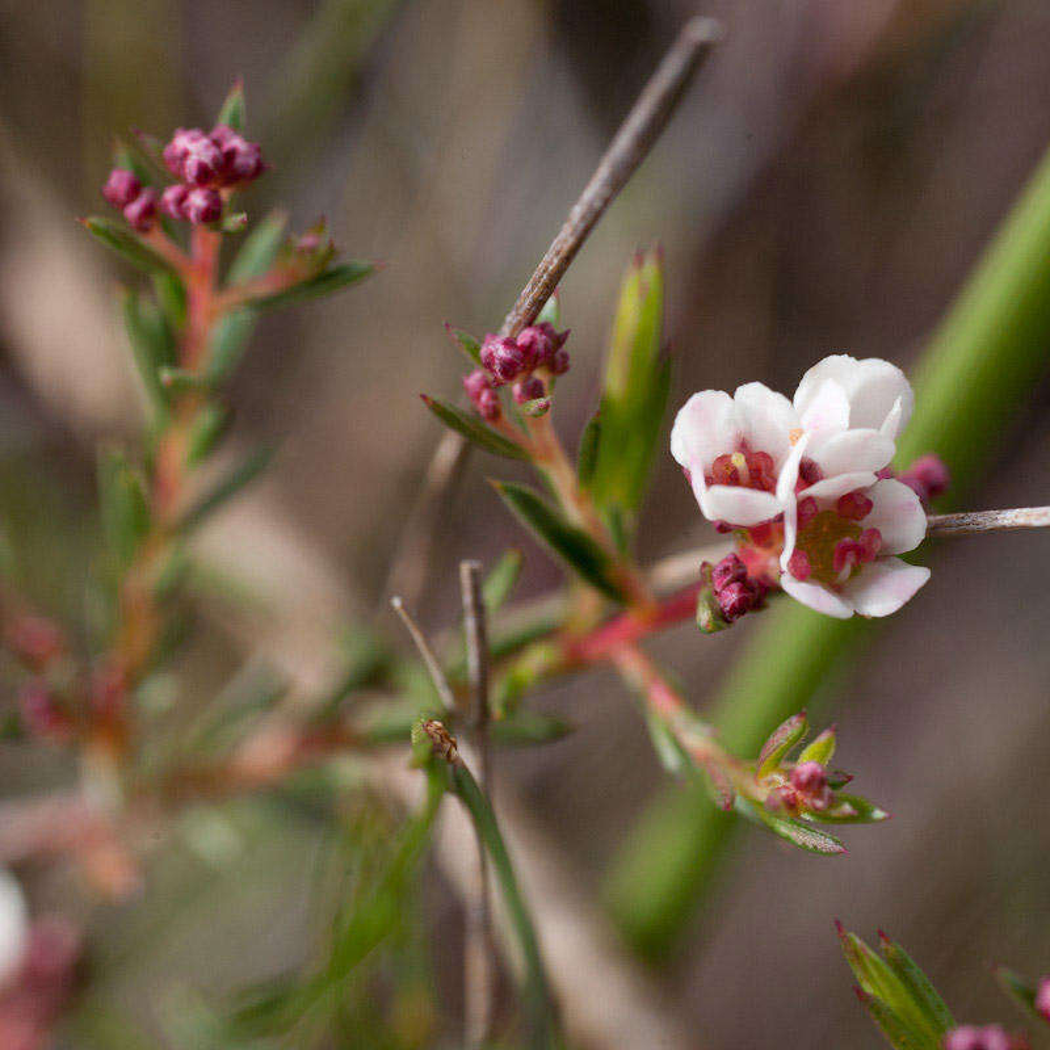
<question>Next: overall length of the green leaf seen at (633, 391). A rough figure will do.</question>
<answer>11mm</answer>
<question>What is the Euclidean distance between the cluster of pink buds seen at (206, 171) and the green leaf seen at (633, 391)?
1) 93mm
2) 56mm
3) 33mm
4) 20mm</question>
<answer>4) 20mm</answer>
